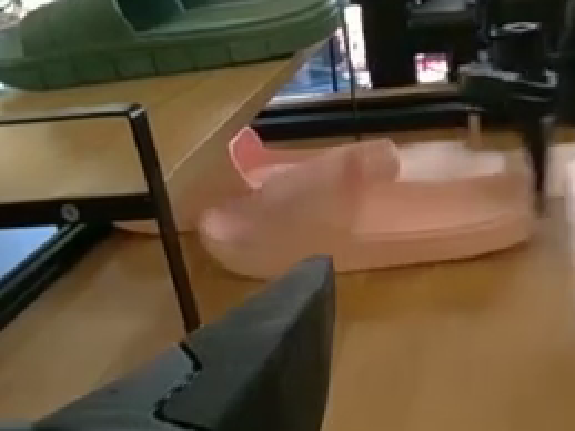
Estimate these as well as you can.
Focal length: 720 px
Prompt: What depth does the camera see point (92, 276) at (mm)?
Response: That's 600 millimetres.

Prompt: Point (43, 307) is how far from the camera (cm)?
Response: Its depth is about 56.7 centimetres.

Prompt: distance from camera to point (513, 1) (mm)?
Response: The depth is 644 millimetres.

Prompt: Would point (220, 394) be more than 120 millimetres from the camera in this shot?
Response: No

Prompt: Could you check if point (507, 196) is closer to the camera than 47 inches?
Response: Yes

